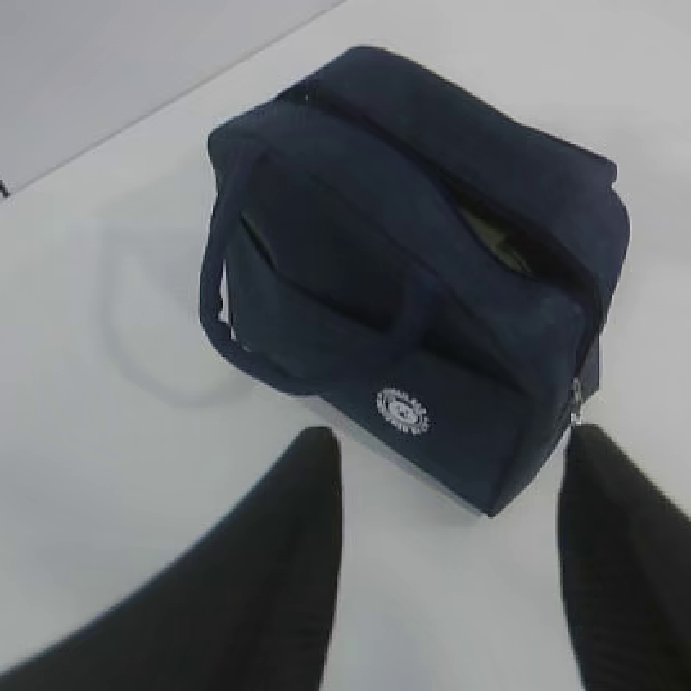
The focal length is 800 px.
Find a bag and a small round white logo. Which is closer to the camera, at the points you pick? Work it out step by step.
Bag: at (420, 249), depth ≈ 35.5 cm
Small round white logo: at (397, 405), depth ≈ 43.1 cm
Depths: 35.5 < 43.1
Closer to the camera: bag
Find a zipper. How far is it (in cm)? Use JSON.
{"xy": [307, 94], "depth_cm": 42.6}
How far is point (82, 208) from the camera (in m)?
0.591
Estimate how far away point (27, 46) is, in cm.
52.7
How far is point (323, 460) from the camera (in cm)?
10.3
